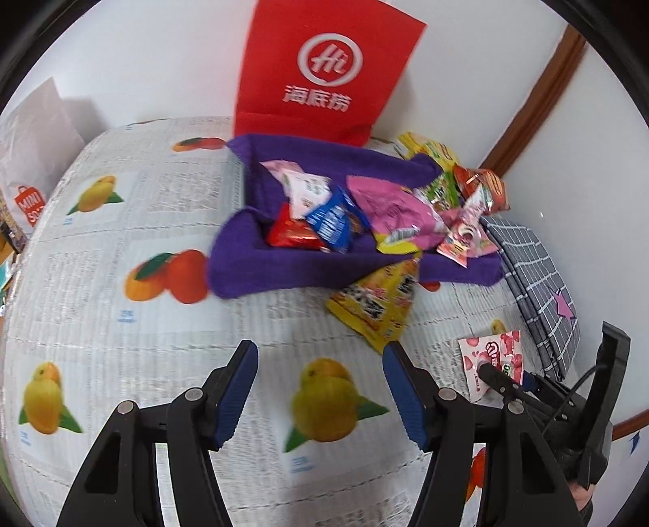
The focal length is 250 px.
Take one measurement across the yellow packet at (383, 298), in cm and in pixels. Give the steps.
Physical size ≈ 5.7 cm
Opposite edges: (370, 274), (402, 333)
Apparent size = √((402 - 370)² + (333 - 274)²) = 67 px
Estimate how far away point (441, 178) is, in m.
0.293
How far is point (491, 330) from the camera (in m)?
0.258
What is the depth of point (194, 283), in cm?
18.6
